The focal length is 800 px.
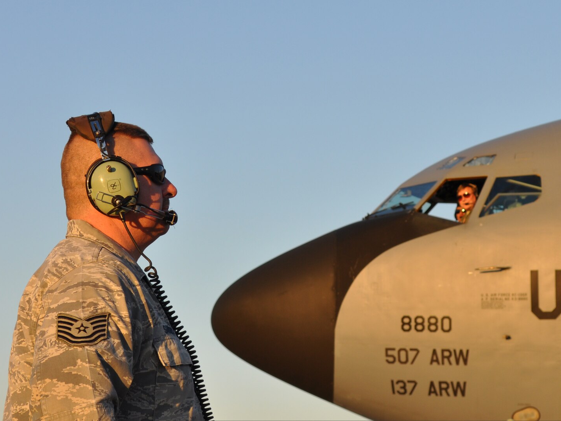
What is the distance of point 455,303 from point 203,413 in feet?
15.6

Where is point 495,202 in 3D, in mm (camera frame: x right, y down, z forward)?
(2349, -87, 8773)

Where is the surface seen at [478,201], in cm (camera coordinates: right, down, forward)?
(217, -10, 882)

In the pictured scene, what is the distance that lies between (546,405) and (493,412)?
53 cm

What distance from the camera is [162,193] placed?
4.17 meters

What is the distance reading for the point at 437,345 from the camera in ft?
27.4

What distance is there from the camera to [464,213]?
901 centimetres

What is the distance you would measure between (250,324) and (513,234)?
301cm

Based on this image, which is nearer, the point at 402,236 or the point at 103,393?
the point at 103,393

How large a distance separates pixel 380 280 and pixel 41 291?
17.5 feet

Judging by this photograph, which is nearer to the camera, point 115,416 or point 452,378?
point 115,416

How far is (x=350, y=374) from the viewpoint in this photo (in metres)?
8.63

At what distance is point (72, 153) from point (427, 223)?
544 centimetres

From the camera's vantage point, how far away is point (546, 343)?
319 inches

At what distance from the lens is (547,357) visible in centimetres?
812

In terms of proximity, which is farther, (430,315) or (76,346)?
(430,315)

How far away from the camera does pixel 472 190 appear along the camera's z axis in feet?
29.9

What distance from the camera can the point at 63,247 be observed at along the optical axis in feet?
12.6

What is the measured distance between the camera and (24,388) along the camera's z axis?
12.4ft

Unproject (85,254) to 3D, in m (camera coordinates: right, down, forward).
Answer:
(-0.90, 0.20, 3.73)

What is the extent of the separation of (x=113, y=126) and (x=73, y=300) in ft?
3.58
